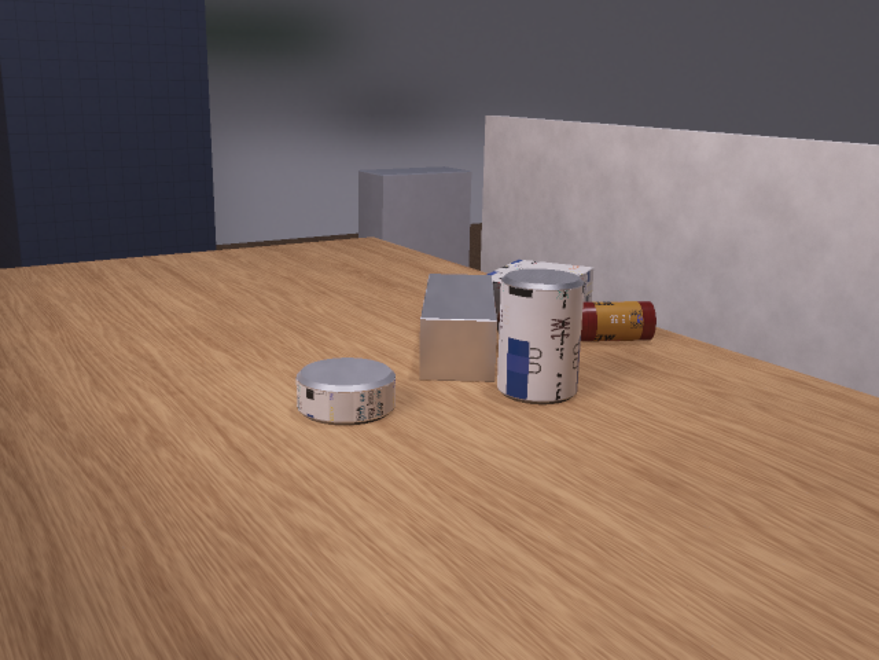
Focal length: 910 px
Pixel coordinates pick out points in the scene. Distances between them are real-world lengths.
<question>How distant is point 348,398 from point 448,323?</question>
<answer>15.2 cm.</answer>
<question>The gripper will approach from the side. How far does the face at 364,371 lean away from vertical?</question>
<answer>90°.</answer>
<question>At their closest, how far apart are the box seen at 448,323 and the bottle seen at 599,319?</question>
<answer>6.4 cm.</answer>
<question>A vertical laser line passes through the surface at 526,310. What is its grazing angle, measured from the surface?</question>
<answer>0°.</answer>
